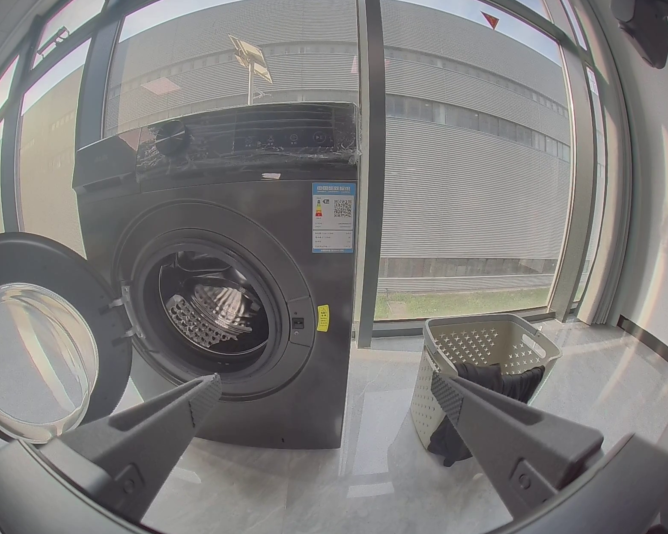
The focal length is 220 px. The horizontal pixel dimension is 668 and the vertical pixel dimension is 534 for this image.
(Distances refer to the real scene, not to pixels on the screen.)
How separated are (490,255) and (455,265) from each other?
244mm

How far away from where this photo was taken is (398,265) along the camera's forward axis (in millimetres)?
1093

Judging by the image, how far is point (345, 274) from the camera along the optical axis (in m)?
0.372

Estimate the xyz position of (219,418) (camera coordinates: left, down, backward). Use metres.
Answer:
(0.301, 0.407, -0.476)

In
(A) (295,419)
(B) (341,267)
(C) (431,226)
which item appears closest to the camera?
(B) (341,267)

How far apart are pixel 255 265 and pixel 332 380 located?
0.292 m

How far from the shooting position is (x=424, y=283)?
44.69 inches

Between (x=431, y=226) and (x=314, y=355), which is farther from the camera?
(x=431, y=226)

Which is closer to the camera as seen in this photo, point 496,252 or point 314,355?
point 314,355

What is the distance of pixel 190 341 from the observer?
1.596ft

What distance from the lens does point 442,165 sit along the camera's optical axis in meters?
0.943

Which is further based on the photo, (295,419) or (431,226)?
(431,226)

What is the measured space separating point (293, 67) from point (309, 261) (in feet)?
3.221

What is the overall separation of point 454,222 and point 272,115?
1.029 metres

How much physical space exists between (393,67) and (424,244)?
0.840 m

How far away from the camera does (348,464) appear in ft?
1.676

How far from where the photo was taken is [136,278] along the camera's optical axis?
35.5 cm

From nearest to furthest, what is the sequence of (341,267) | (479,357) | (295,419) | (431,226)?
(341,267) < (295,419) < (479,357) < (431,226)

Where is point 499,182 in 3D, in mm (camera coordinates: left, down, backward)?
(-883, -443, -987)

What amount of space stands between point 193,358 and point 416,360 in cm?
90.3

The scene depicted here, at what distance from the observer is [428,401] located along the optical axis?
0.548 metres

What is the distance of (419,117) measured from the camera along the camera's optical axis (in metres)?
0.856

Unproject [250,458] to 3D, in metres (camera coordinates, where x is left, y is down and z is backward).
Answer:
(0.236, 0.566, -0.497)
